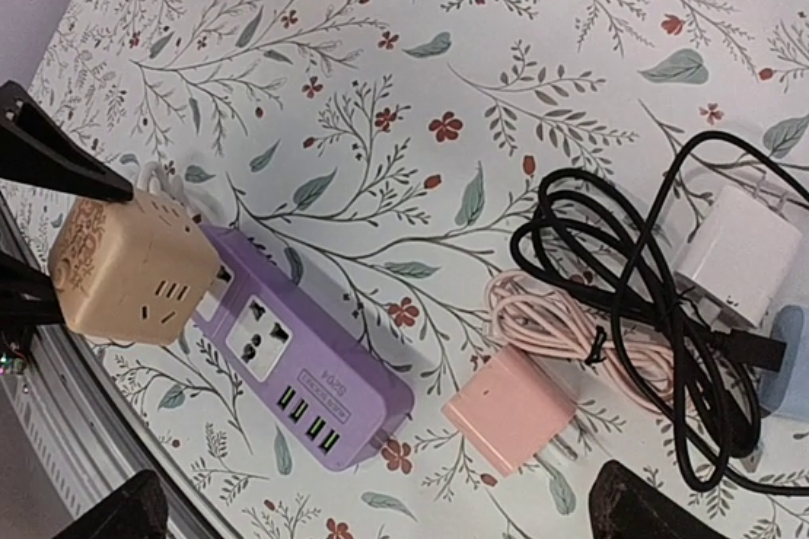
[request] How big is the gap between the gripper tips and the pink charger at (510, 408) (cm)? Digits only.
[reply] 11.1
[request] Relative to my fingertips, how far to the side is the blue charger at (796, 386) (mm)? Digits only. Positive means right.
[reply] 156
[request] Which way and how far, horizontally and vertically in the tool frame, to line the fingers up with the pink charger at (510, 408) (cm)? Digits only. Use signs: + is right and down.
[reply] (5.5, 5.2)
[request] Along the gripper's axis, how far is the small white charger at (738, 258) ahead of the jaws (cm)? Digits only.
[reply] 7.4
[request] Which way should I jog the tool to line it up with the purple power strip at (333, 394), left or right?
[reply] left
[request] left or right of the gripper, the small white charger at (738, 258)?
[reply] right
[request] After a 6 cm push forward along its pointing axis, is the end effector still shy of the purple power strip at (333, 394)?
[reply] Yes.
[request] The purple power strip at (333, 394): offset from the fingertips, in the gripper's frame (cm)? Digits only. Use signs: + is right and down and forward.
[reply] (-1.9, 6.9, 11.1)
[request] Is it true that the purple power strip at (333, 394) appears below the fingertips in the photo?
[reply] No.
